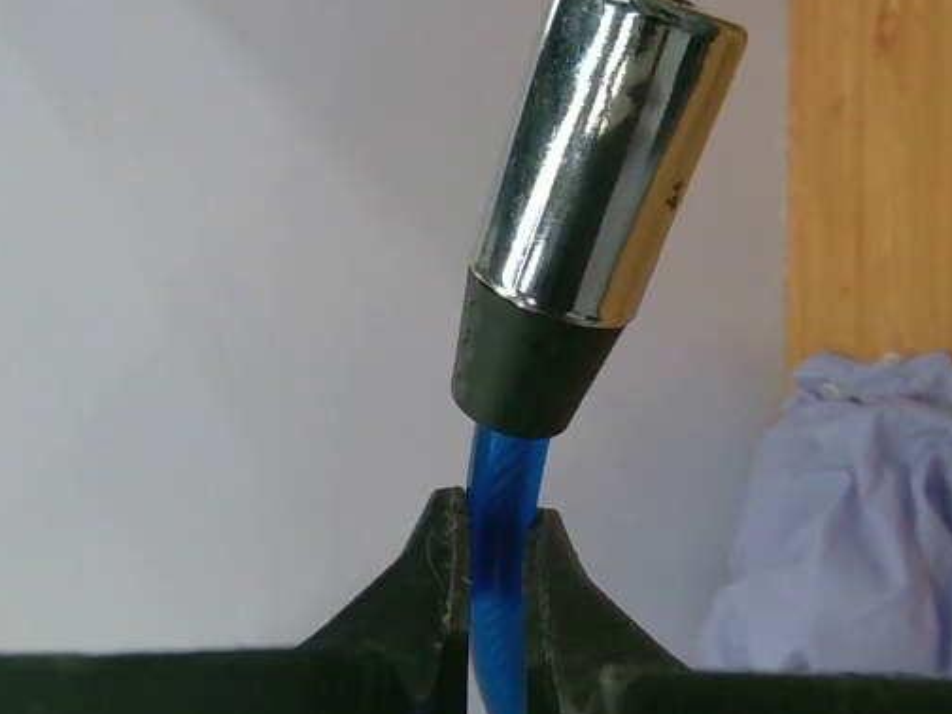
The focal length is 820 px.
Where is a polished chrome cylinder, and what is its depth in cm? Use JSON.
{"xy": [633, 68], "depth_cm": 9.4}
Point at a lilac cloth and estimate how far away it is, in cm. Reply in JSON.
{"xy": [883, 586], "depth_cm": 47.6}
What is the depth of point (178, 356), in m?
0.657
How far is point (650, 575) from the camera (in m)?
0.717
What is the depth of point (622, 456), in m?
0.715
